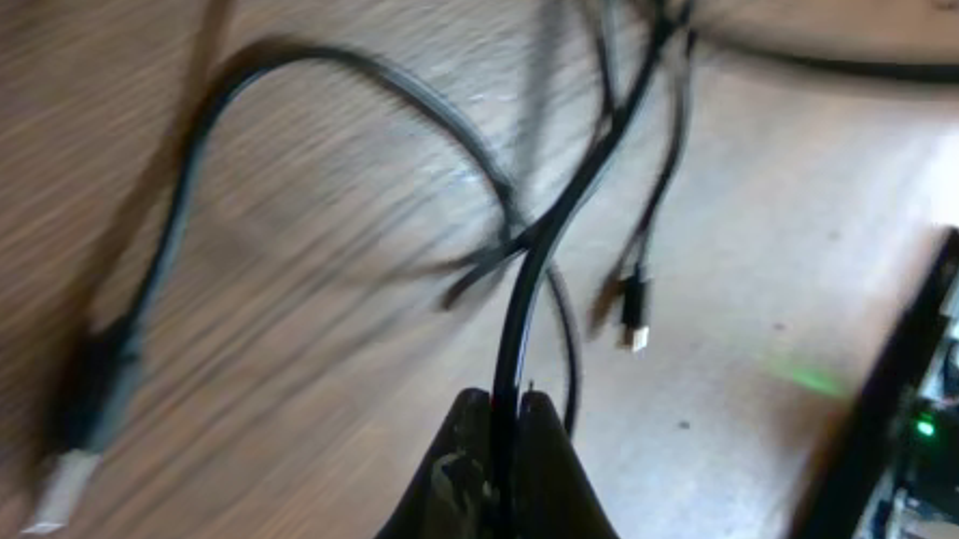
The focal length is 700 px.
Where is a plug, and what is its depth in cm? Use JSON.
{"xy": [82, 423], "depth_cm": 12.1}
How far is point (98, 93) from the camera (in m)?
0.117
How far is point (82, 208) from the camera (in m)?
0.118
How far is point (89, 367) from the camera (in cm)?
12.3
